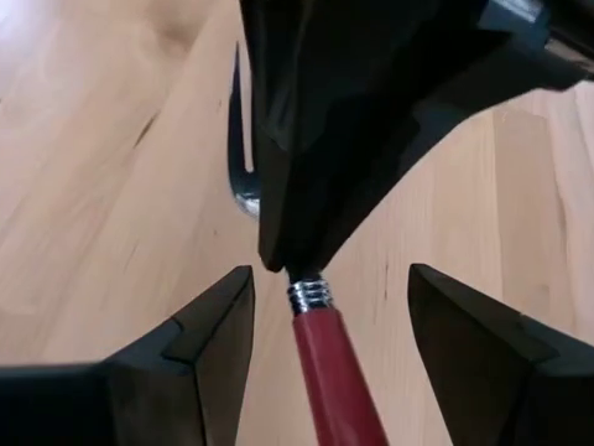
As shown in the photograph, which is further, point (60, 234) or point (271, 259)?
point (60, 234)

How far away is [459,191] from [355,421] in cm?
22.9

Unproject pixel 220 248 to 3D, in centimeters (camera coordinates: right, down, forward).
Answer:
(-4.3, 1.4, 22.4)

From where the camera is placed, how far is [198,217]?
0.754ft

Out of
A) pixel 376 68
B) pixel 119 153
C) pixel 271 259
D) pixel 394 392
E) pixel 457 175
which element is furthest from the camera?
pixel 457 175

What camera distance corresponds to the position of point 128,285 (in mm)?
204

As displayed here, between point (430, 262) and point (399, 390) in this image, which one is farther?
point (430, 262)

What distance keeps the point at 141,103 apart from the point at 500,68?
0.23 m

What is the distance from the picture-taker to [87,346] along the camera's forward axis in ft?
0.61

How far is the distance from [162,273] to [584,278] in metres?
0.27

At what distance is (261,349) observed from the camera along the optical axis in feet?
0.67

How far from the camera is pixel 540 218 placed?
282 mm

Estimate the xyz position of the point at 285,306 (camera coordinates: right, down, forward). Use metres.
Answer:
(-0.007, 0.045, 0.216)

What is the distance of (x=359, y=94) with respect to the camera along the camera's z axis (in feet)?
0.27

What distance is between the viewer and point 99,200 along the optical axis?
0.22 meters

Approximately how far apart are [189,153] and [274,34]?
17.5 cm

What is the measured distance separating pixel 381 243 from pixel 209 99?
15.0cm

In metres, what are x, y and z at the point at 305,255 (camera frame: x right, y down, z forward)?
(0.002, 0.009, 0.107)

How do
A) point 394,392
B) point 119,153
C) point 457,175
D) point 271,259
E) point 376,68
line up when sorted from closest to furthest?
point 376,68
point 271,259
point 394,392
point 119,153
point 457,175

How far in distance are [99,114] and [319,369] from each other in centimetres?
22.8

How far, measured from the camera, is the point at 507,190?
0.946ft

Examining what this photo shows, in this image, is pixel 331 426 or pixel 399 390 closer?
pixel 331 426

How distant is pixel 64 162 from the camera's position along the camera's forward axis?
0.749 feet
